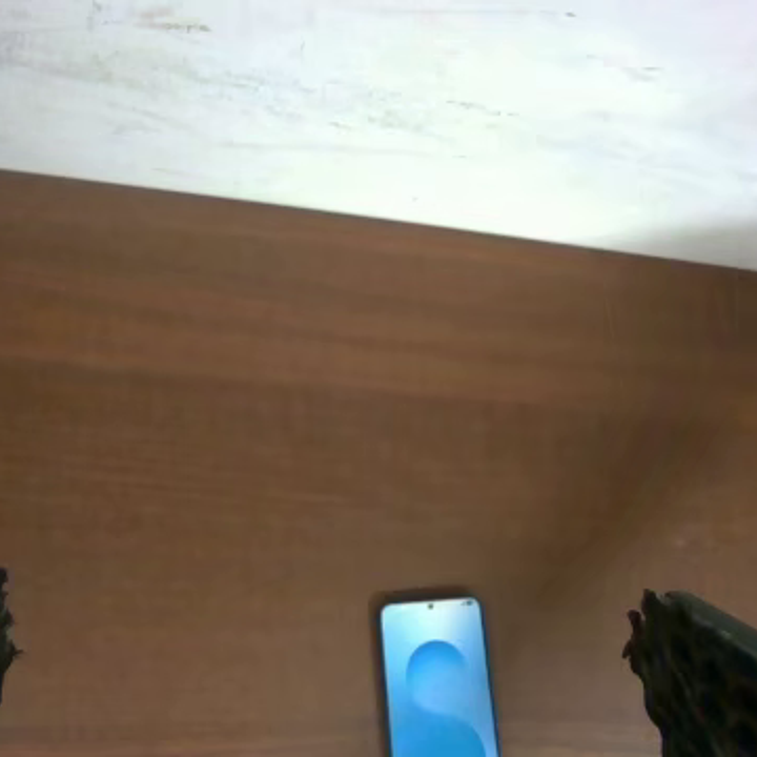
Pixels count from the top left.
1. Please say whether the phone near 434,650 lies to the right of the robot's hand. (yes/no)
yes
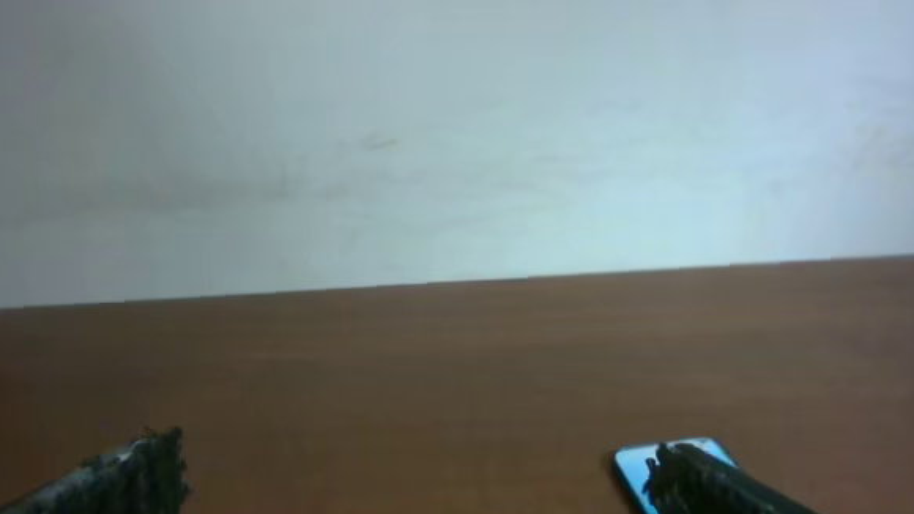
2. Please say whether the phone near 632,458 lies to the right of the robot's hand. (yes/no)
yes
